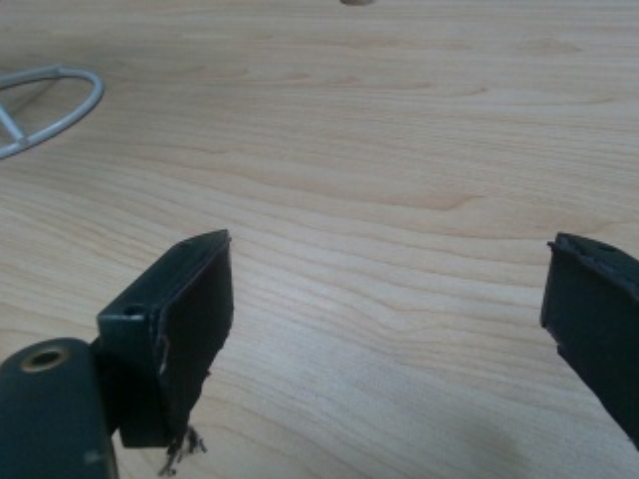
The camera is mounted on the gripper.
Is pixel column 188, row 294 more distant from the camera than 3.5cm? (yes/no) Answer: Yes.
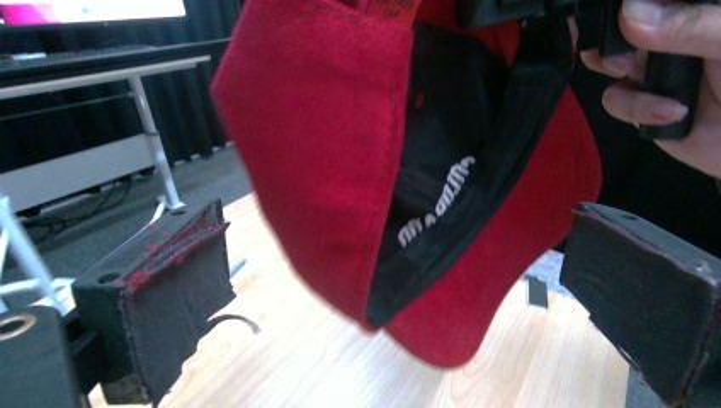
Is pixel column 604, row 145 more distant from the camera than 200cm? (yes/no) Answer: No.
